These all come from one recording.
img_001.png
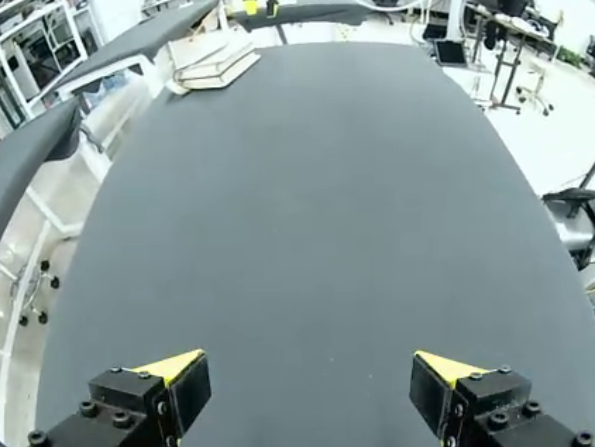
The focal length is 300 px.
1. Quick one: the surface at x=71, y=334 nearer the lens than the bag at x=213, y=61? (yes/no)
Yes
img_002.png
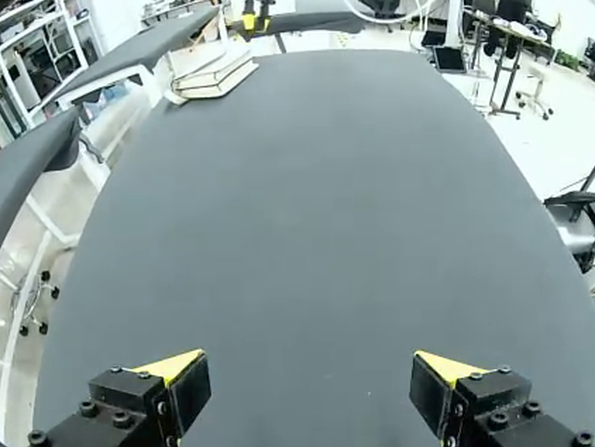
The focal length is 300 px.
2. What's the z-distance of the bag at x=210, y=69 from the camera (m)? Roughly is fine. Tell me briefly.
0.57 m.
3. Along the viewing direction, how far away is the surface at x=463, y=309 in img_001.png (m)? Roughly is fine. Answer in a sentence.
The camera is 0.26 m from the surface at x=463, y=309 in img_001.png.
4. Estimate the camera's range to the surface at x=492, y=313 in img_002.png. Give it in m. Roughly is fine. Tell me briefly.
Estimated at 0.24 m.
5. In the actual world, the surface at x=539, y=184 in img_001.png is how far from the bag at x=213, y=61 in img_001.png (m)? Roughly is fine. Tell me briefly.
Approximately 1.81 m.
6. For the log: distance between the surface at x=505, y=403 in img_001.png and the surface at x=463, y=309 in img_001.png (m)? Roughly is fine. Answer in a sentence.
That's roughly 0.23 m.
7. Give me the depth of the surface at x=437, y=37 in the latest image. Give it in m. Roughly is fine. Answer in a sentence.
That's 1.87 m.
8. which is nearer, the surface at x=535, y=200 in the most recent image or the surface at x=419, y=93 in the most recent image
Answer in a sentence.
The surface at x=535, y=200 in the most recent image is nearer the lens.
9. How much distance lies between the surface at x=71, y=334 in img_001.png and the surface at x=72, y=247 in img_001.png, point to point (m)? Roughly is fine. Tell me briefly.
Looks like 1.50 m.
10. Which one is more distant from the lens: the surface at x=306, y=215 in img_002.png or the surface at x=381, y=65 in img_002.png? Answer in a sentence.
The surface at x=381, y=65 in img_002.png is more distant.
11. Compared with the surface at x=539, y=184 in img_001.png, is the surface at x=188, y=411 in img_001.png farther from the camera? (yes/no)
No
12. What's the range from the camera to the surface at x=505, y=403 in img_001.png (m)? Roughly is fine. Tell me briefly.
Approximately 0.05 m.
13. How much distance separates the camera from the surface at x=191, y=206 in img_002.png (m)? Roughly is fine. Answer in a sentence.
I'd say 0.38 m.
